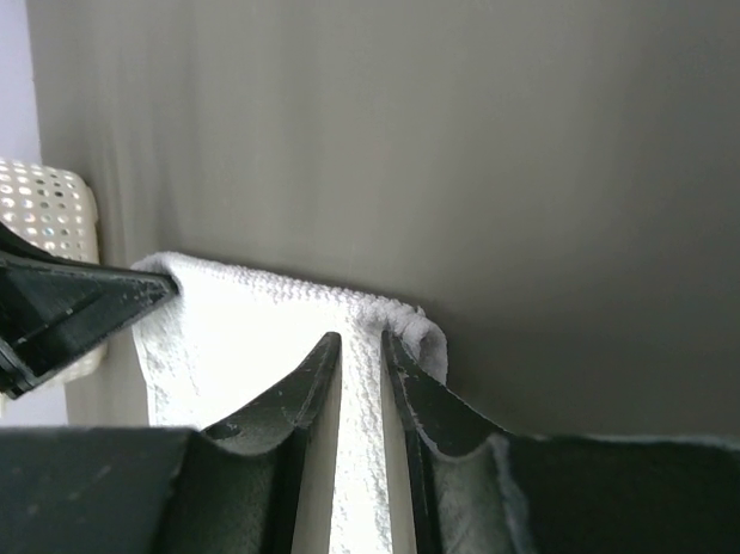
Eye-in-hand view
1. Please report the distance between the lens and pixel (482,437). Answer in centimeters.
About 7.2 cm.
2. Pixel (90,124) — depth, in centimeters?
I'd estimate 42.3 cm.
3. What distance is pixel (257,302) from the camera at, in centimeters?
About 20.8 cm from the camera.
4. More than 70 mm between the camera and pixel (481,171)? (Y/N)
Y
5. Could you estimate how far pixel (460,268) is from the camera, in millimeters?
132 mm from the camera.
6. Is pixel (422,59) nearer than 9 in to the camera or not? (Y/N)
Y
